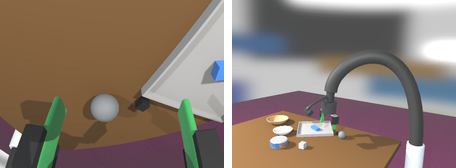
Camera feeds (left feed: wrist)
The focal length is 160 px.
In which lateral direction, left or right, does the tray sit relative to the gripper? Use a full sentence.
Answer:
From the hand's current position, the tray is to the right.
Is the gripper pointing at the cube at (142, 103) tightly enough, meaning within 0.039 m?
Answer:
no
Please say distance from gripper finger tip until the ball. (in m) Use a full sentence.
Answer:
From the fingertips, the distance to the ball comes to 0.086 m.
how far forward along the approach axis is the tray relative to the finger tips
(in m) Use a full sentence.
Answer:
The approach depth from the fingertips to the tray is about 0.090 m.
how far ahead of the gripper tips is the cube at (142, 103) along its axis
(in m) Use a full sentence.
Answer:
Depth-wise, along the approach, the cube at (142, 103) lies in front of the fingers by 0.068 m.
